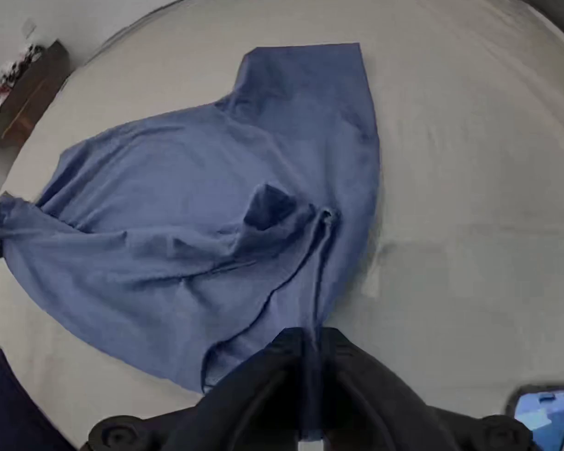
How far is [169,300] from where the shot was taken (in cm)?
22.3

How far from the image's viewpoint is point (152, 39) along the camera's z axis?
2.173 ft

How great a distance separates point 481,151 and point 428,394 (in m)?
0.237

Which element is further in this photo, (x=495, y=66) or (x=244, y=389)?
(x=495, y=66)

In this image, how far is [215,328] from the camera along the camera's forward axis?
0.652 ft

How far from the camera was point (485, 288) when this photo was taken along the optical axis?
0.166 m

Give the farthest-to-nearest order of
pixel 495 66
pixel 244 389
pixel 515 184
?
1. pixel 495 66
2. pixel 515 184
3. pixel 244 389

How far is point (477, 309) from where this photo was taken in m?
0.162

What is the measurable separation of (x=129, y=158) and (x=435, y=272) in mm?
414

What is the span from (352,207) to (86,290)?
0.316 meters

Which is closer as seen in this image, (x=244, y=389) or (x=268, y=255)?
(x=244, y=389)

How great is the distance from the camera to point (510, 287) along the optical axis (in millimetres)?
158

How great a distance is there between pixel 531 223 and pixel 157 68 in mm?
730

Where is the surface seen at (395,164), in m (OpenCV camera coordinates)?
(0.110, -0.060, 0.234)

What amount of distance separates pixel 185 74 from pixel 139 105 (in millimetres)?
110

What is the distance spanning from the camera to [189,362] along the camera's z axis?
19.6 cm

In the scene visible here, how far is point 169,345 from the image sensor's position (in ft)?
0.678

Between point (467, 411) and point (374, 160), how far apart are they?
0.236 metres

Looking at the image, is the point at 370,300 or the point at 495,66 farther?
the point at 495,66

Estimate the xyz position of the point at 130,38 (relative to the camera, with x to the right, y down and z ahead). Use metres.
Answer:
(-0.660, -0.774, 0.805)

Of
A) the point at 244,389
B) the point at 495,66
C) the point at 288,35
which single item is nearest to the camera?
the point at 244,389

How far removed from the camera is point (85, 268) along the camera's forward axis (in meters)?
0.272

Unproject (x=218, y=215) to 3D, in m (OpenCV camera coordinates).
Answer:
(-0.060, -0.010, 0.245)
